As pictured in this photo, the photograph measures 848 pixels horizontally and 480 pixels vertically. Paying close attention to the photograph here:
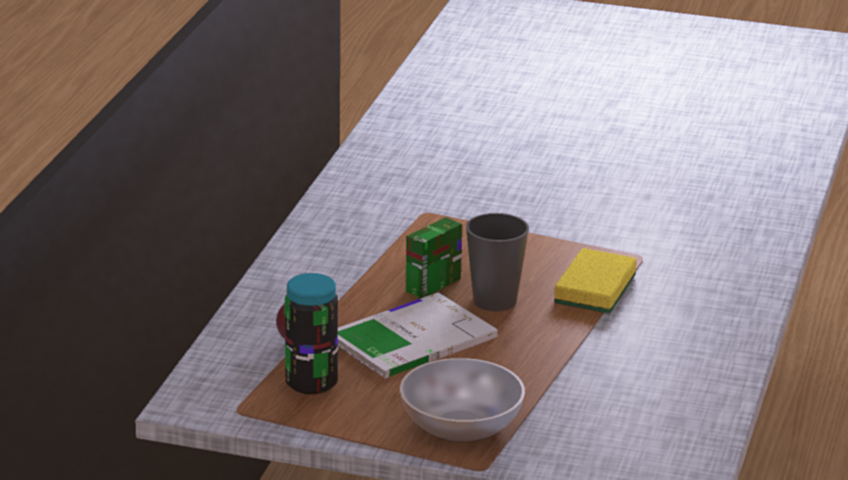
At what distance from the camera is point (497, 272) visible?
10.279ft

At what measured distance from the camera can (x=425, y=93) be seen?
3769 millimetres

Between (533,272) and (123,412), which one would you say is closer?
(533,272)

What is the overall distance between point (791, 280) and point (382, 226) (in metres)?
0.545

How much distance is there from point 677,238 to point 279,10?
86.9cm

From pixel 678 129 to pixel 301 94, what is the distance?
0.714 m

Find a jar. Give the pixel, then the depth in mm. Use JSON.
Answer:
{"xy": [311, 333], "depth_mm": 2932}

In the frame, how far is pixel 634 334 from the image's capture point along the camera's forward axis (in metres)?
3.125

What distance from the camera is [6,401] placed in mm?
3084

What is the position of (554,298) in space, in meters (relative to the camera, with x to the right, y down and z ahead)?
(0.164, 0.074, 3.188)

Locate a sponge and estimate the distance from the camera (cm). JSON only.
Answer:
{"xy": [595, 280], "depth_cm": 319.0}

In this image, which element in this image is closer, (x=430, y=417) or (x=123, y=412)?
(x=430, y=417)

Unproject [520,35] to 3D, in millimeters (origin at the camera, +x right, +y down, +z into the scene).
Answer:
(151, -321, 3977)

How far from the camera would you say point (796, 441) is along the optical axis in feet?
14.153

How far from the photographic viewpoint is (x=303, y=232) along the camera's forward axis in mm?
3356

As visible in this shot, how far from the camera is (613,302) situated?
3170 millimetres

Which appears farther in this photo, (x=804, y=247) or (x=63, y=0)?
(x=63, y=0)

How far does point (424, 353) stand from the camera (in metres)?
3.047

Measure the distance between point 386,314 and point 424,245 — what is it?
101mm
